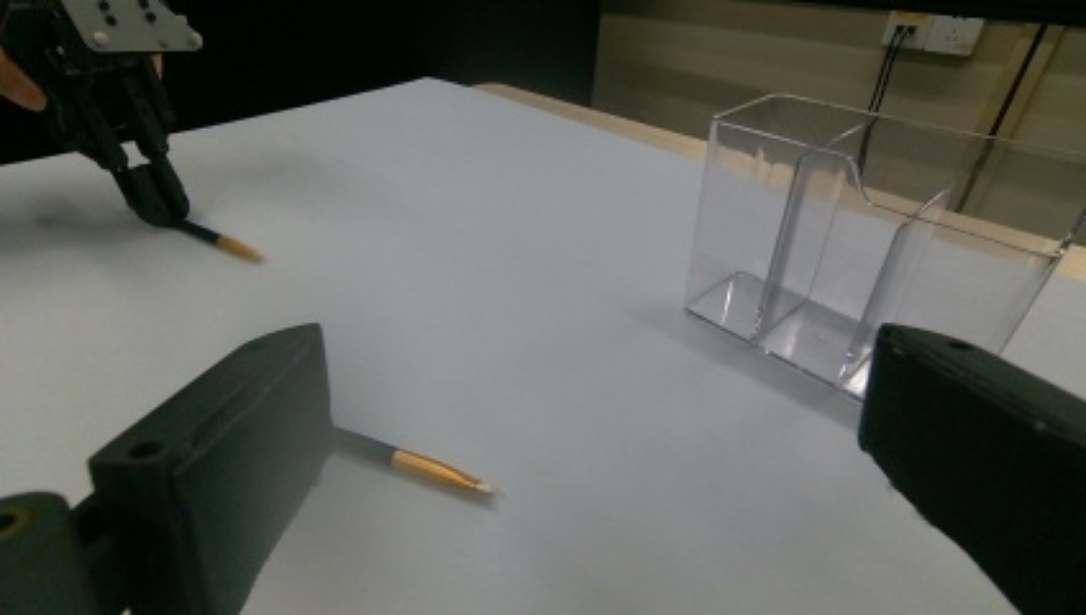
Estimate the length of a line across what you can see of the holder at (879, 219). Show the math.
Actual size ≈ 11.6 cm
Edge pixels: (853, 392), (908, 121)
Apparent size = √((908 - 853)² + (392 - 121)²) = 277 px
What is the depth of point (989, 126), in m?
1.17
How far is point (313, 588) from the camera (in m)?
0.17
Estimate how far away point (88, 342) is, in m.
0.28
